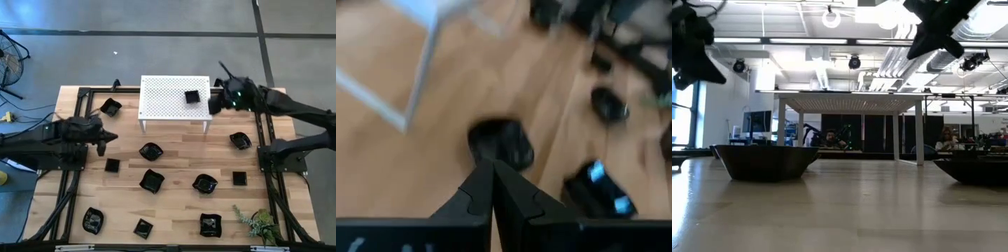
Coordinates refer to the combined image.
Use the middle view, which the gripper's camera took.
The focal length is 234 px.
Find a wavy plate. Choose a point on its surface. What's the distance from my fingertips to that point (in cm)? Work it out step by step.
Where the fingertips would meet: at (495, 172), depth: about 11.0 cm
Wavy plate: at (500, 141), depth: about 28.3 cm
Forward = object depth - fingertip depth = 28.3 - 11.0 = 17.3 cm
Right of the fingertips: about 2.2 cm
Down from the fingertips: about -0.7 cm
Straight-line distance = sqrt(forward^2 + right^2 + down^2) = sqrt(17.3^2 + 2.2^2 + (-0.7)^2) = 17.5 cm
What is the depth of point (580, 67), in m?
0.521
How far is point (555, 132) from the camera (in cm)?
36.9
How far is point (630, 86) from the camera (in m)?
0.558
